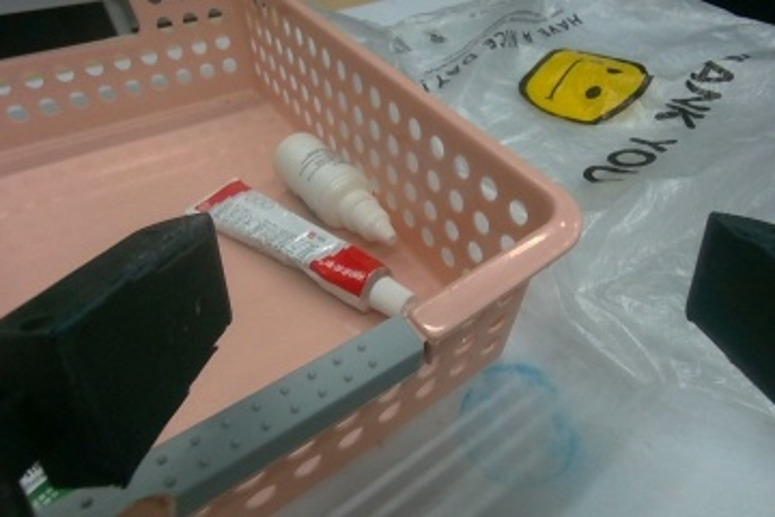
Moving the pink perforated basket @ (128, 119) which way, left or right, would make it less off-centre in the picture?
right
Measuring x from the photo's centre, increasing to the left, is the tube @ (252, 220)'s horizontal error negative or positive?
positive
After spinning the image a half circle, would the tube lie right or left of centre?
right
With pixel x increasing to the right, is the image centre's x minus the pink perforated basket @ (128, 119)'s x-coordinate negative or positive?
positive
